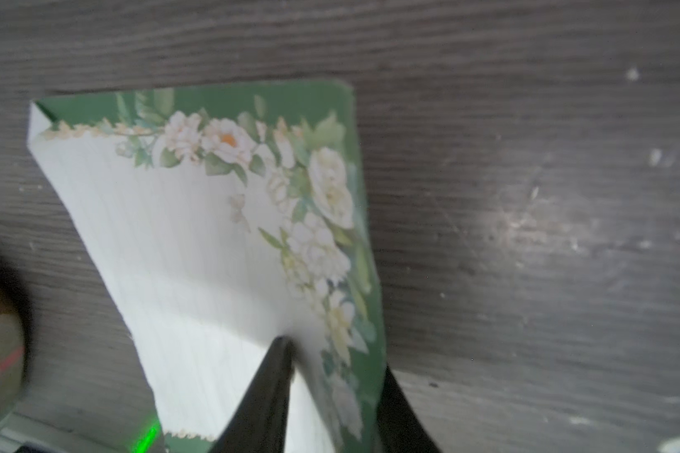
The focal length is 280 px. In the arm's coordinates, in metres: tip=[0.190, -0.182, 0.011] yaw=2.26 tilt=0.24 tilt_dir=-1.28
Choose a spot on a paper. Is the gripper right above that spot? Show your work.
Paper: pixel (207, 182)
Spot straight below the gripper: (318, 351)
Offset right in the image ≈ -0.029 m
Offset up in the image ≈ 0.058 m
Image right, in the arm's axes = (cos(yaw), sin(yaw)) = (cos(2.26), sin(2.26)) = (-0.636, 0.772)
Image up, in the arm's axes = (-sin(yaw), cos(yaw)) = (-0.772, -0.636)
Move = offset right × image right + offset up × image up = -0.029 × (-0.636, 0.772) + 0.058 × (-0.772, -0.636) = (-0.026, -0.059) m
New position = tip + move = (0.190, -0.182) + (-0.026, -0.059) = (0.164, -0.241) m
Length of the move = √((-0.026)² + (-0.059)²) = 0.064 m
Lined up (within 0.02 m)? 0.064 ≥ 0.02, so no
